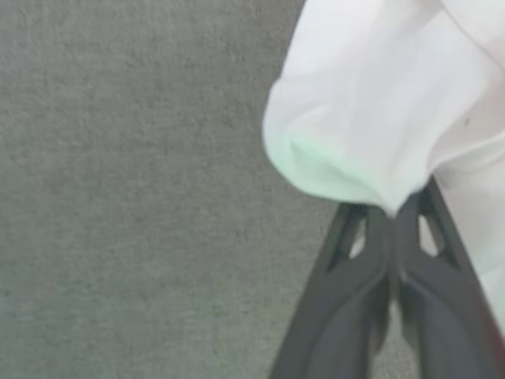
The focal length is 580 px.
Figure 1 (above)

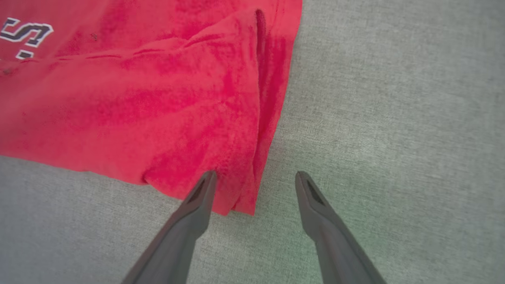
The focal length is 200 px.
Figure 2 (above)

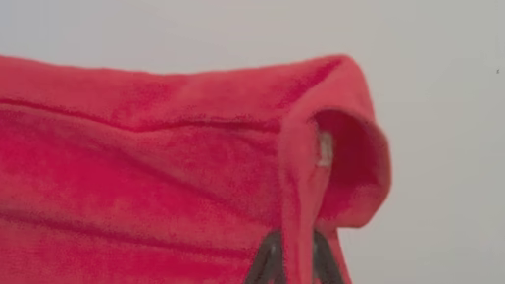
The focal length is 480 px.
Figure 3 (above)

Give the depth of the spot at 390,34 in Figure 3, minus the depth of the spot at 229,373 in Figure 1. 17.0 cm.
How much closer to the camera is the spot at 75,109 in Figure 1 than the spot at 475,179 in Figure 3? 18.6 cm.
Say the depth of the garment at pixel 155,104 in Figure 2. Approx. 13.1 cm.
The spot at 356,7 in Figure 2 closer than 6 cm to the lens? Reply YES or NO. NO.
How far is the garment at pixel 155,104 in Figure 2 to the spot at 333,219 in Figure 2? Approx. 12.2 cm.
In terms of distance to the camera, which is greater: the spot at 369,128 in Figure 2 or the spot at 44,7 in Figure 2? The spot at 44,7 in Figure 2.
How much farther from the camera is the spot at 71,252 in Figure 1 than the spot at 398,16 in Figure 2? 9.0 cm.
